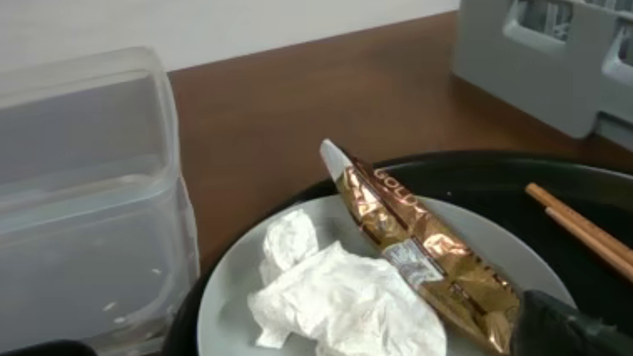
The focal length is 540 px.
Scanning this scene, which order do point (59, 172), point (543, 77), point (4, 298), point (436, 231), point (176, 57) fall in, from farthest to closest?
point (176, 57) → point (543, 77) → point (59, 172) → point (436, 231) → point (4, 298)

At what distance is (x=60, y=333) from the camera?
10.93 inches

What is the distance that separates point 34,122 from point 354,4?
40.2 cm

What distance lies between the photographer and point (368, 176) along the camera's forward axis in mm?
335

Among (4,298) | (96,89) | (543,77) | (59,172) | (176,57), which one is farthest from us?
(176,57)

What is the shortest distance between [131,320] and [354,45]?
431 millimetres

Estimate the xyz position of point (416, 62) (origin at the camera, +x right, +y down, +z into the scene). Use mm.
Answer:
(104, -122, 579)

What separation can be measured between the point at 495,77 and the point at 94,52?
40.7 cm

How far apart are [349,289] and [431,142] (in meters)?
0.211

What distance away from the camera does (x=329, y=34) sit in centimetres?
65.3

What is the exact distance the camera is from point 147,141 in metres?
0.416

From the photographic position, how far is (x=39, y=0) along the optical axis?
51.3 cm

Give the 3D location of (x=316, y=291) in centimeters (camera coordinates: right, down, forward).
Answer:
(-0.1, 5.6, 27.6)

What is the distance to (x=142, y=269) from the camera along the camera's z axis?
0.272m

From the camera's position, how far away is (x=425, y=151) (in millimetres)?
447

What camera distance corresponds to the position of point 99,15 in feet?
1.779

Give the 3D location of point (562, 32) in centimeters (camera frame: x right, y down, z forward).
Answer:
(19.1, -11.4, 43.8)

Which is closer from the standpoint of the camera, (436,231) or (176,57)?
(436,231)

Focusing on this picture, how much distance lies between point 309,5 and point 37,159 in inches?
14.11

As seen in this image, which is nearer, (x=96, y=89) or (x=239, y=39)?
(x=96, y=89)

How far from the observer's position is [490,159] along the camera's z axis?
0.396 m

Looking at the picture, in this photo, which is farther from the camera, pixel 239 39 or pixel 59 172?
pixel 239 39

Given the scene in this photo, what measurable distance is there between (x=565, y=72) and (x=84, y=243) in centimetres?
37.0
